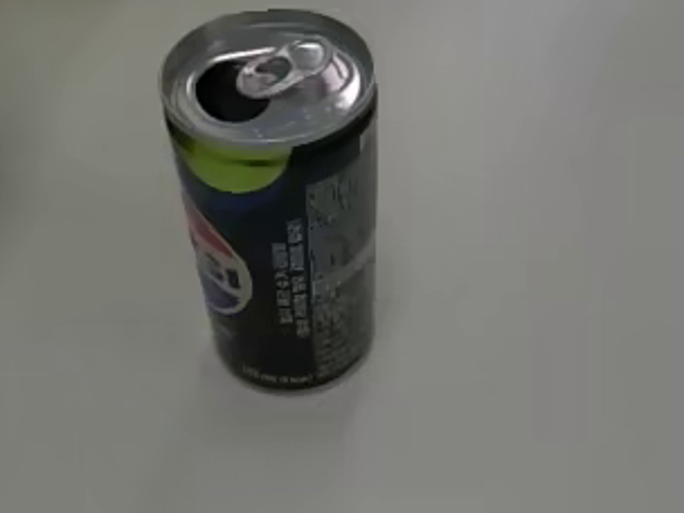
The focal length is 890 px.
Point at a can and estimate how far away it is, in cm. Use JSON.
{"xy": [275, 142], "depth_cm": 19.9}
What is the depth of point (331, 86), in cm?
20.9
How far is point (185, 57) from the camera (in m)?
0.218
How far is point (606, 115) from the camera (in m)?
0.350
